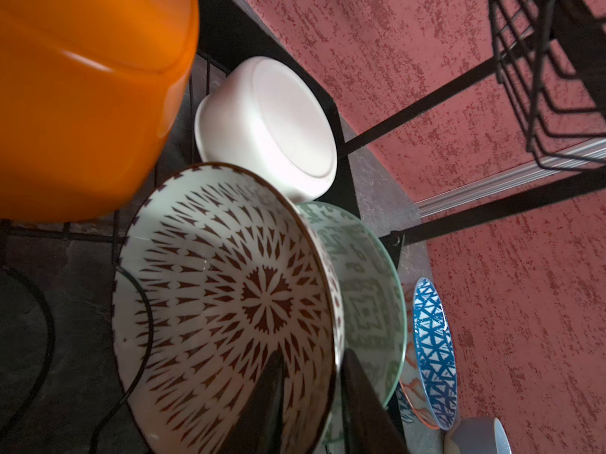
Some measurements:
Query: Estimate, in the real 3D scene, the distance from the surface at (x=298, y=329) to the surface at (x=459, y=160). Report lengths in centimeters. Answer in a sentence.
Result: The distance is about 64.5 cm.
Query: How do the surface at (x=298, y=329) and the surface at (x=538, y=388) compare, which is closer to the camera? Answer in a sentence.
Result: The closer one is the surface at (x=298, y=329).
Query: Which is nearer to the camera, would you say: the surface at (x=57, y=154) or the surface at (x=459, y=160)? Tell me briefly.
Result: Going with the surface at (x=57, y=154).
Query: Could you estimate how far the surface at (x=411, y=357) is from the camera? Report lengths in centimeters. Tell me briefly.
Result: 19.4 cm from the camera.
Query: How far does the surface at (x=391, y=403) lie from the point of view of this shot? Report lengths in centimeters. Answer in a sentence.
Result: Its depth is about 19.7 cm.
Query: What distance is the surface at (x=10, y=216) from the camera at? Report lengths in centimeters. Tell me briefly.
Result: Roughly 9.8 cm.
